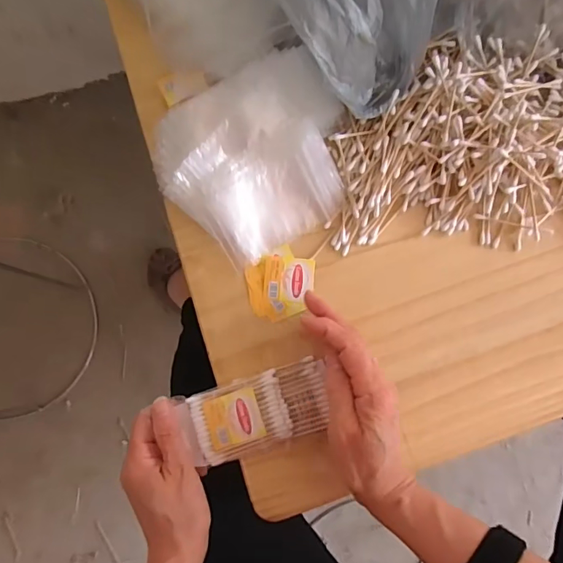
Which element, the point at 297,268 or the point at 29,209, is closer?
the point at 297,268

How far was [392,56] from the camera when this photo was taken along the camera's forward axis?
386 millimetres

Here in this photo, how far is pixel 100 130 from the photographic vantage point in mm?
893

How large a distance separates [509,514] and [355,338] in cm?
72.6

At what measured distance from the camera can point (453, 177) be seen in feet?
1.334

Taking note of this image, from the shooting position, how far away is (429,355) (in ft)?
1.312

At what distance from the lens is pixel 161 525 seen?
0.327 m

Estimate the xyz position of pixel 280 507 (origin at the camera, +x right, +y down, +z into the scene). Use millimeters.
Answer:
(-1, 182, 370)

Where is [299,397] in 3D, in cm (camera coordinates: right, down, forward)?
(1.5, 9.8, 38.6)

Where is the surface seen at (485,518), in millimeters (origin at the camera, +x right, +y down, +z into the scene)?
(368, 428, 830)

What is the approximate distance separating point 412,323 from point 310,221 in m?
0.127

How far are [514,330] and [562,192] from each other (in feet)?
0.456

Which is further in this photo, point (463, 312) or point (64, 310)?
point (64, 310)

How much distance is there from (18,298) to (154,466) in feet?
2.084

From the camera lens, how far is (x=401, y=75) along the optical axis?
1.283 feet

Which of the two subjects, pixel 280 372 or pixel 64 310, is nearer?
pixel 280 372

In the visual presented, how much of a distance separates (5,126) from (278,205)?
2.477 feet

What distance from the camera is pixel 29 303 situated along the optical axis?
0.844 meters

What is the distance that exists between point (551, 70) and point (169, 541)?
50.7cm

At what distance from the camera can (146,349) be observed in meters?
0.863

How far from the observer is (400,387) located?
395 millimetres
